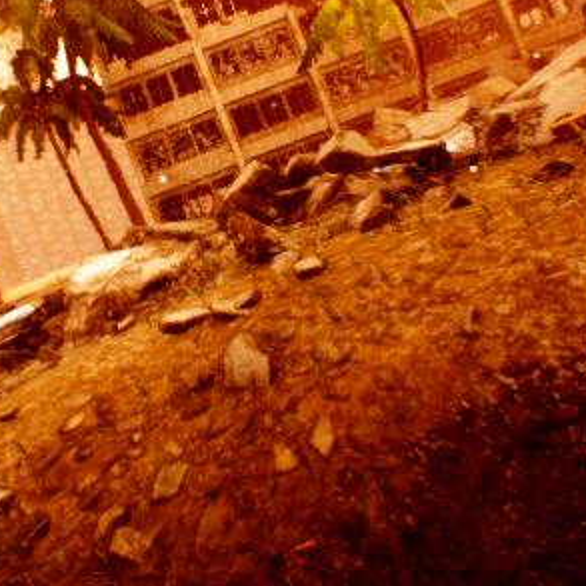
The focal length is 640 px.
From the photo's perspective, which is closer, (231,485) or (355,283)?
(231,485)

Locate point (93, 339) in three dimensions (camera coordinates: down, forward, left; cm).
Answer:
(63, 914, 292)

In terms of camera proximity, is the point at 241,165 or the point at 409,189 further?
the point at 241,165

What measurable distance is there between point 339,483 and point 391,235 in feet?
9.66

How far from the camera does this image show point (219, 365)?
18.4 ft

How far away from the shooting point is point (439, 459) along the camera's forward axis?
163 inches

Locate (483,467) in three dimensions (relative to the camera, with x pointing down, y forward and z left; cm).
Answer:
(92, 399, -101)

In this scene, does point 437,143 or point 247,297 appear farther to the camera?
point 437,143

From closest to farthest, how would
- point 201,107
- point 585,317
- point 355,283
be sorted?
point 585,317, point 355,283, point 201,107

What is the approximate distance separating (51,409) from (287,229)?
4662 mm

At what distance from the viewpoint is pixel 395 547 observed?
3.87m

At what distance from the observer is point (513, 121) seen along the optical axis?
859 cm

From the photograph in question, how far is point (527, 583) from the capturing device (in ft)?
11.8

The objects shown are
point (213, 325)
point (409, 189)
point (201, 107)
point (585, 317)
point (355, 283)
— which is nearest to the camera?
point (585, 317)

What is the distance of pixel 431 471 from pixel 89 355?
4.19 m

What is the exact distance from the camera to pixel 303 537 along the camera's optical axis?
4008mm

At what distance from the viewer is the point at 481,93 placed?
26.4 m

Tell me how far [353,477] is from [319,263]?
101 inches

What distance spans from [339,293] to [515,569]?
2645mm

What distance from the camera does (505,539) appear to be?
372cm

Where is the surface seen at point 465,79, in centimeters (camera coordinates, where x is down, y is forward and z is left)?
(-1090, 3238, -845)

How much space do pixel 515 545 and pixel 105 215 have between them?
75138 millimetres

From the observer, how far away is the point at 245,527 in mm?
4207
